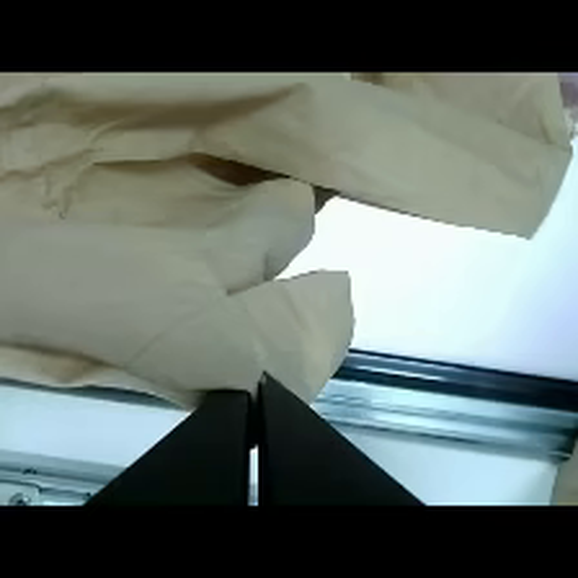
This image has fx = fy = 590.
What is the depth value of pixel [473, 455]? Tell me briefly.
The z-distance from the camera to pixel [473, 455] is 49.2 cm.
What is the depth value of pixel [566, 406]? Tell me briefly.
The z-distance from the camera to pixel [566, 406] is 47.1 cm.
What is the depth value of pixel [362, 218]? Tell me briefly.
The z-distance from the camera to pixel [362, 218] is 44.1 cm.
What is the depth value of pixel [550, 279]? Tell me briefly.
The z-distance from the camera to pixel [550, 279] is 44.6 cm.
